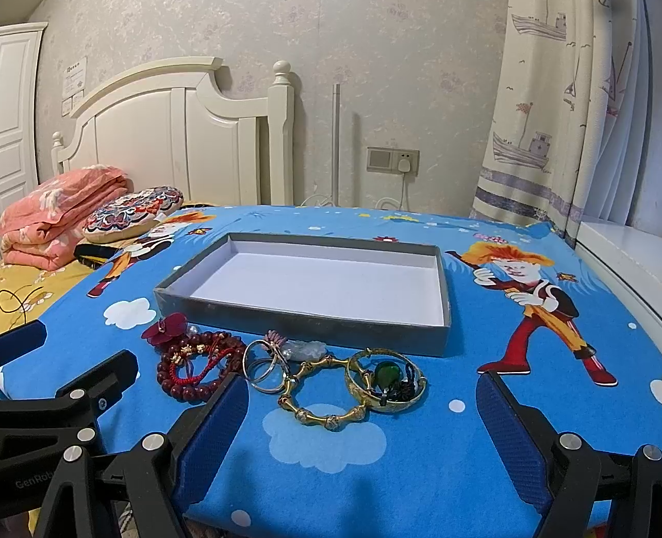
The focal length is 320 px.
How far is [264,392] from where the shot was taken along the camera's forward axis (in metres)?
0.223

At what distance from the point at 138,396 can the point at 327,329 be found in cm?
17.3

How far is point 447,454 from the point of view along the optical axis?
168 millimetres

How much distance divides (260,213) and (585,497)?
61.9 centimetres

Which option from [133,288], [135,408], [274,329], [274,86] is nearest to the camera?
[135,408]

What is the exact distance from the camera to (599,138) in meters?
0.364

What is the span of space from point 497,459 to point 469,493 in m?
0.034

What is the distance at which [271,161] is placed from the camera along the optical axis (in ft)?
3.501

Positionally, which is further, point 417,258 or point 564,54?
point 564,54

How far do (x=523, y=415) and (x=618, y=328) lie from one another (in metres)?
0.349

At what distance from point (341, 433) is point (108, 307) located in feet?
1.085

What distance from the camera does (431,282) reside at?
36.0cm

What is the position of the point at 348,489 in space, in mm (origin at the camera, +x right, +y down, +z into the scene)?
(7, 127, 152)

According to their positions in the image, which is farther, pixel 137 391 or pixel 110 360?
pixel 137 391

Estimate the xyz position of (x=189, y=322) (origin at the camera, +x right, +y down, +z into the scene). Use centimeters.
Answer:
(-14.6, 5.3, 30.2)

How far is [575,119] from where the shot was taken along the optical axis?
1.348ft

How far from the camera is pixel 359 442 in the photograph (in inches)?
7.19

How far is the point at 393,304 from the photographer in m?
0.324

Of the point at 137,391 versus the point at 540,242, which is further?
the point at 540,242

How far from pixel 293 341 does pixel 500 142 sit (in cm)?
74.4

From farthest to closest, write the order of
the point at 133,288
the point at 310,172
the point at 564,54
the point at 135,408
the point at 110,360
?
the point at 310,172 > the point at 564,54 > the point at 133,288 > the point at 135,408 > the point at 110,360

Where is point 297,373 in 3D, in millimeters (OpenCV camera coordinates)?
(-27, 80, 234)

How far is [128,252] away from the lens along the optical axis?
0.474 m
